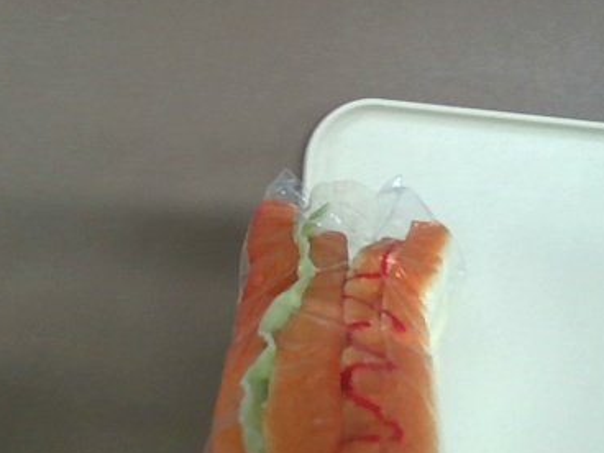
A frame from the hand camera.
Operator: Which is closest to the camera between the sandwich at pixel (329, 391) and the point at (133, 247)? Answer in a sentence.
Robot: Weighing the sandwich at pixel (329, 391) against the point at (133, 247) for camera distance, the nearer is the sandwich at pixel (329, 391).
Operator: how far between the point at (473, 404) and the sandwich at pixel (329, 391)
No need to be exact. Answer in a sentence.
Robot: A string stretched from the point at (473, 404) to the sandwich at pixel (329, 391) would measure 10 inches.
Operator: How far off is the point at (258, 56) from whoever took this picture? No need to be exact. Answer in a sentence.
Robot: From where the picture was taken, the point at (258, 56) is about 13 inches away.
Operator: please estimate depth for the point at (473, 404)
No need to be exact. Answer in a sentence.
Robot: The camera is separated from the point at (473, 404) by 14 inches.
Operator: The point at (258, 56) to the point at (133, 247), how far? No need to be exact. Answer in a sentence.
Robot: The estimated distance from the point at (133, 247) to the point at (258, 56) is 5 inches.
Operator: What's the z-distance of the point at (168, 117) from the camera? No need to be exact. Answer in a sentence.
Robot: The picture puts the point at (168, 117) at a depth of 14 inches.
